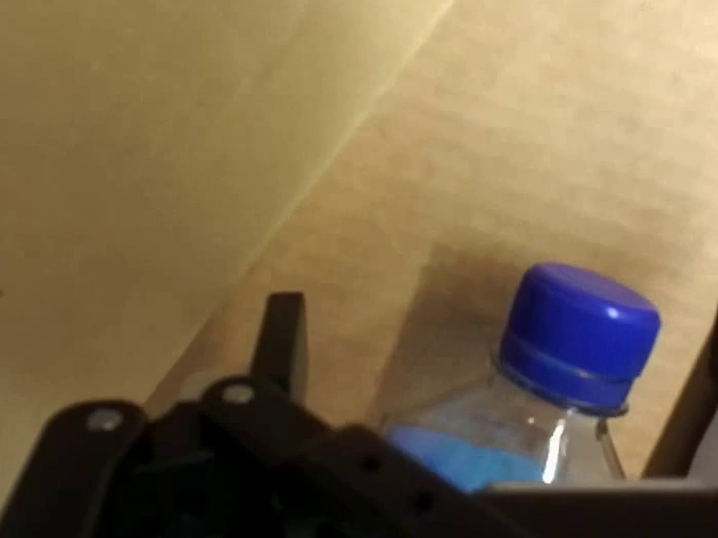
Which object, the bottle at (558,383) or the surface at (191,424), has more distance to the camera?
Answer:
The bottle at (558,383).
How long would a straight line from the surface at (218,213) to the bottle at (558,383) be? A rough figure will do.
Answer:
Roughly 81 mm.
How do the surface at (521,433) and the surface at (715,78) compare, which is closer to the camera?
Answer:
The surface at (521,433).
